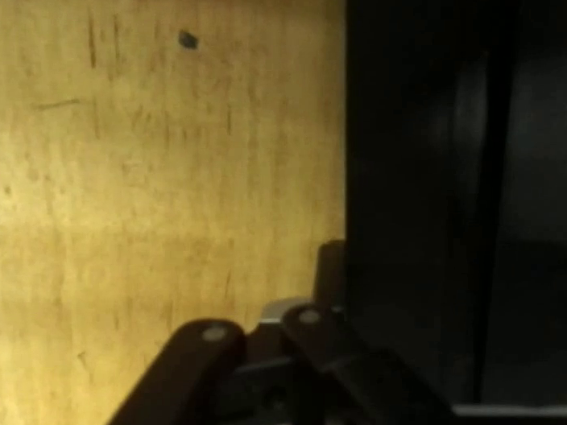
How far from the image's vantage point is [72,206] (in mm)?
169

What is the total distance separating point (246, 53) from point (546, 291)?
0.096m

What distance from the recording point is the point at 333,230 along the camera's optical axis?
0.535 ft

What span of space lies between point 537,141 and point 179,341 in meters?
0.088

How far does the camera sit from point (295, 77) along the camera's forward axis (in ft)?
0.490

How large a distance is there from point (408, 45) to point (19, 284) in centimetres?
12.9

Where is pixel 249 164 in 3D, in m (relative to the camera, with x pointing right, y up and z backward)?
(-0.009, 0.013, -0.159)

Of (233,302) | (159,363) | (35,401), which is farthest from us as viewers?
(35,401)

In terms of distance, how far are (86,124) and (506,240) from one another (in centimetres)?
11.1

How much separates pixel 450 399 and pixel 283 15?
4.37 inches

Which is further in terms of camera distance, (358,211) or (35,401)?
(35,401)

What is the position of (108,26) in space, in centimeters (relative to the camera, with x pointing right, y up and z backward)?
(-4.3, 4.6, -15.1)

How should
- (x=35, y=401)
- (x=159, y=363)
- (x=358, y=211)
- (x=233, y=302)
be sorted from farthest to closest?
(x=35, y=401) > (x=233, y=302) > (x=358, y=211) > (x=159, y=363)

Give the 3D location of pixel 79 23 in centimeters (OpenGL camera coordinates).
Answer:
(-5.0, 4.7, -15.2)

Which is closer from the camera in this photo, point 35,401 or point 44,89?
point 44,89

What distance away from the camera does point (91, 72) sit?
15.6 cm

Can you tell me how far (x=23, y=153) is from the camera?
0.166m

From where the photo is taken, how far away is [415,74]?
0.417ft

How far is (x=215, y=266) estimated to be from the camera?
0.561 feet

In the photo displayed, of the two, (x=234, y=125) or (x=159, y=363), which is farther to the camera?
(x=234, y=125)

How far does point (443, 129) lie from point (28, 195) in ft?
0.370

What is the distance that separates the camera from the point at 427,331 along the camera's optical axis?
150 mm

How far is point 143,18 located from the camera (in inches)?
5.87
